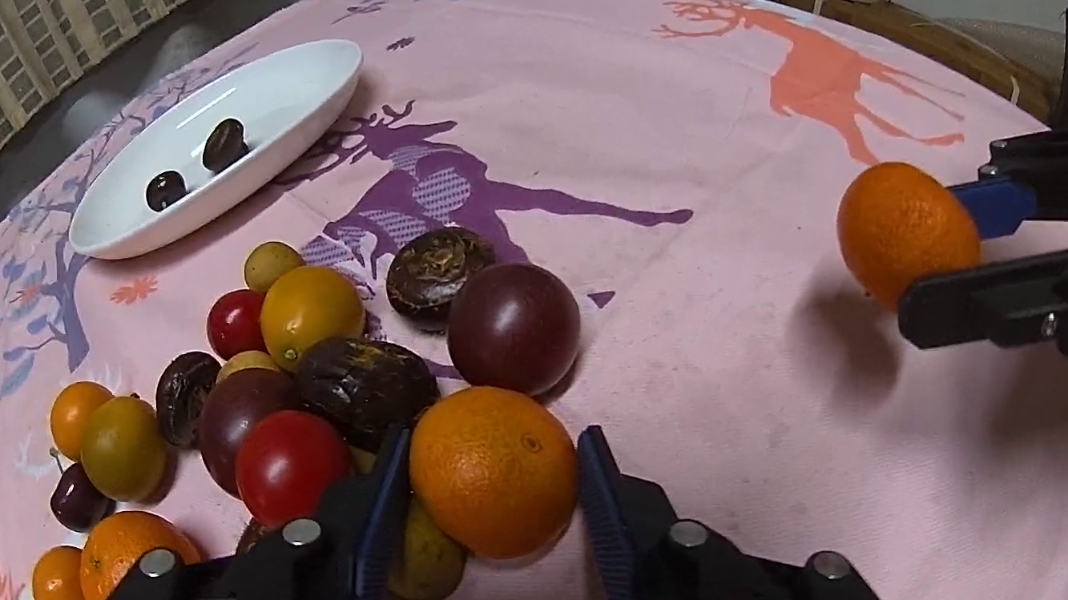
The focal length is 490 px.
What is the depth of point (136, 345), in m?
0.20
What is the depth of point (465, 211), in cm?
21.0
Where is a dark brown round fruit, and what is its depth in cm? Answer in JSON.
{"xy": [515, 318], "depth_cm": 13.0}
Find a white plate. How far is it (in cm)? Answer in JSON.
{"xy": [292, 94], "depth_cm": 34.6}
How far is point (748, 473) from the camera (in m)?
0.12
